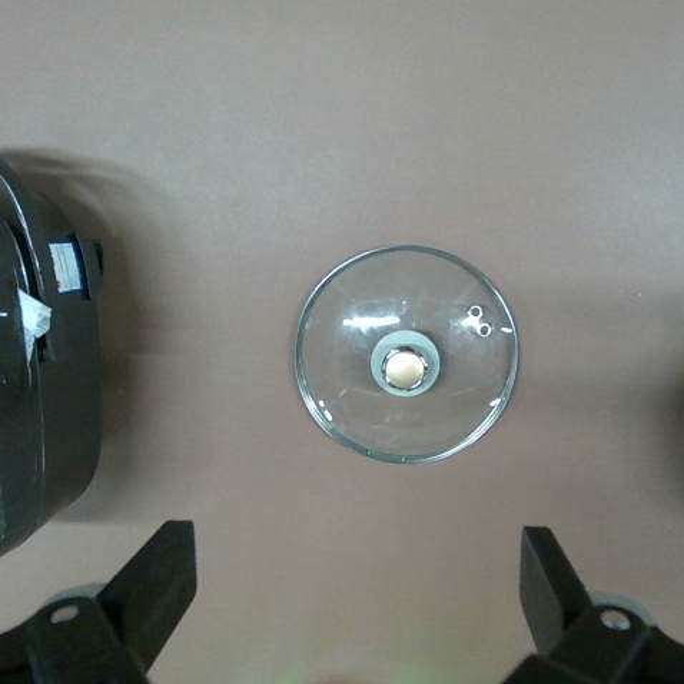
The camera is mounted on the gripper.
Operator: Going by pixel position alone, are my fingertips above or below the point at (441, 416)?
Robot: below
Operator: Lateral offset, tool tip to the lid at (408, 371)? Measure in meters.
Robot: 0.024 m right
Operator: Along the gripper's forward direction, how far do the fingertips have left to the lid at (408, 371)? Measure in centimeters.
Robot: about 37.9 cm
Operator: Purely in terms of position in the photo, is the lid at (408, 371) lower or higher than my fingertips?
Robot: higher
